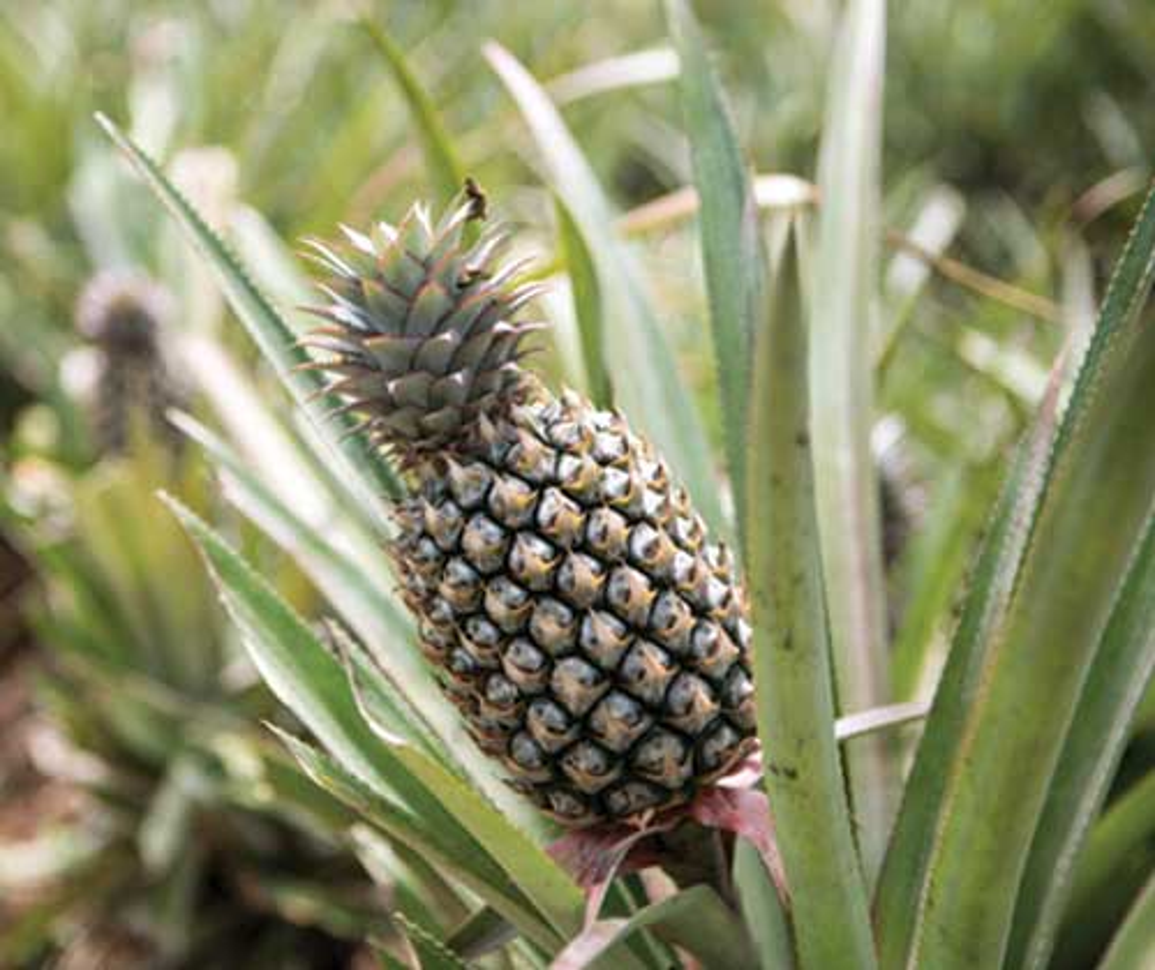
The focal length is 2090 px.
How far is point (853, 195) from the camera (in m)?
0.949
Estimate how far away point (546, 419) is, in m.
0.770
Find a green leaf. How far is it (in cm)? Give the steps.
Pixel: (959, 687)
Endpoints: (881, 964), (1056, 372)
Size in the image = √((1056 − 881)² + (964 − 372)²) = 617 px
Physical size ≈ 23.6 cm
Depth = focal length × physical size / size in the image = 2090 × 23.6 / 617 = 79.9 cm
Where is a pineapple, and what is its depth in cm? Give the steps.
Pixel: (534, 534)
Endpoints: (377, 229), (677, 802)
Size in the image = √((677 − 377)² + (802 − 229)²) = 647 px
Physical size ≈ 23.6 cm
Depth = focal length × physical size / size in the image = 2090 × 23.6 / 647 = 76.2 cm
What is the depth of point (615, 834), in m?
0.787
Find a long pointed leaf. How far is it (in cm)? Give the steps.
Pixel: (620, 292)
Endpoints: (490, 42), (717, 523)
Size in the image = √((717 − 490)² + (523 − 42)²) = 532 px
Physical size ≈ 24.4 cm
Depth = focal length × physical size / size in the image = 2090 × 24.4 / 532 = 95.9 cm
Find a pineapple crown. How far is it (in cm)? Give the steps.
Pixel: (423, 326)
Endpoints: (410, 458), (467, 181)
Size in the image = √((467 − 410)² + (458 − 181)²) = 283 px
Physical size ≈ 10.4 cm
Depth = focal length × physical size / size in the image = 2090 × 10.4 / 283 = 76.8 cm
